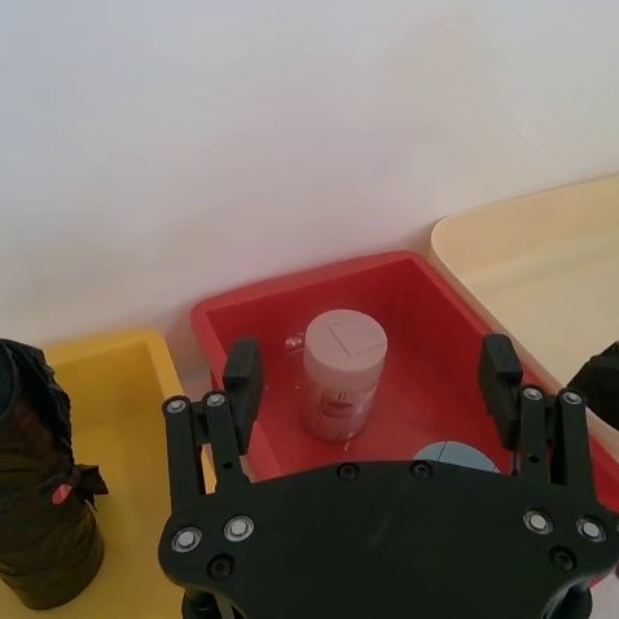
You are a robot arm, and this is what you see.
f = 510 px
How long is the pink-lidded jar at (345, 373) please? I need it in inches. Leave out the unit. 3.5
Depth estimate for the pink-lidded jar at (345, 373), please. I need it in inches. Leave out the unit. 11.6
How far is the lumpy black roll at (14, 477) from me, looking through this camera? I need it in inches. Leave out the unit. 7.2
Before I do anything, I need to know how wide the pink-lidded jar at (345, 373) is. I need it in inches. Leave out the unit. 1.8
